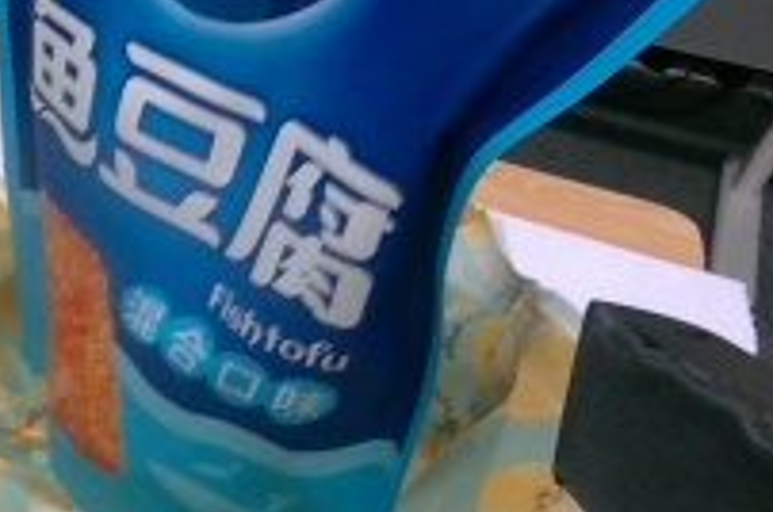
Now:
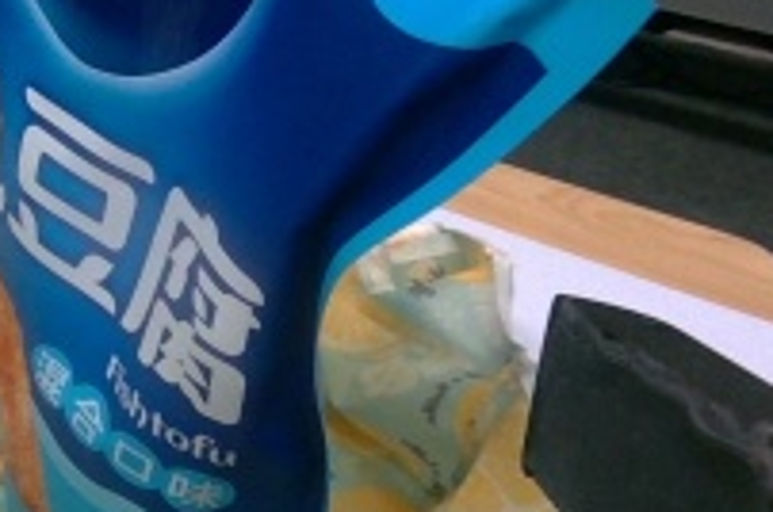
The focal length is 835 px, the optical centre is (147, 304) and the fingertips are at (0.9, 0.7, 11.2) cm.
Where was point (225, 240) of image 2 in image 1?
[358, 155]
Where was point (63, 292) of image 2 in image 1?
[160, 232]
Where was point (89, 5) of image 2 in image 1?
out of view
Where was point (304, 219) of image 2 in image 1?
[439, 129]
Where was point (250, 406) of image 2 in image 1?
[370, 309]
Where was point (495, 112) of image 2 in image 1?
[621, 24]
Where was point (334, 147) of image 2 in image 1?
[467, 64]
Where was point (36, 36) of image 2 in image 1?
out of view
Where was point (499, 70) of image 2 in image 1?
out of view
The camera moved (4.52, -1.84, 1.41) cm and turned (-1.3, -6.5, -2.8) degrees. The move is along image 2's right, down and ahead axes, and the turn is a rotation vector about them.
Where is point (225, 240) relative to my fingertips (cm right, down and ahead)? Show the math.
Match in image 1: (358, 155)
Lens distortion: small
With the camera's turn undone = (358, 155) rotated by (1.3, 6.5, 2.8) degrees = (471, 143)
Parallax in x = 471 - 225 = 246 px
Pixels from centre = 471 - 147 = 324 px
Depth = (focal length * move right - pixels from centre * move ahead) / parallax = (835 * 4.52 - 324 * 1.41) / 246 = (3774.2 - 456.84) / 246 = 3317.36 / 246 = 13.5 cm
Right of the camera = (x - centre x) * depth / focal length = (225 - 147) * 13.5 / 835 = 1.3 cm
Down from the camera = (y - centre y) * depth / focal length = (240 - 304) * 13.5 / 835 = -1.0 cm
From the fingertips = (right, down, depth) - fingertips = (1.3, -1.0, 13.5) - (0.9, 0.7, 11.2) = (0.4, -1.7, 2.3) cm
Is that point where the fingertips would close? no
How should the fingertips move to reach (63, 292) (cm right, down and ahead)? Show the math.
Match in image 1: (160, 232)
Lens distortion: small
With the camera's turn undone = (160, 232) rotated by (1.3, 6.5, 2.8) degrees = (259, 215)
Parallax in x = 259 - 63 = 196 px
Pixels from centre = 259 - 147 = 112 px
Depth = (focal length * move right - pixels from centre * move ahead) / parallax = (835 * 4.52 - 112 * 1.41) / 196 = (3774.2 - 157.92) / 196 = 3616.28 / 196 = 18.5 cm
Right of the camera = (x - centre x) * depth / focal length = (63 - 147) * 18.5 / 835 = -1.9 cm
Down from the camera = (y - centre y) * depth / focal length = (292 - 304) * 18.5 / 835 = -0.3 cm
From the fingertips = (right, down, depth) - fingertips = (-1.9, -0.3, 18.5) - (0.9, 0.7, 11.2) = (-2.8, -1.0, 7.3) cm
Is that point where the fingertips would close? no
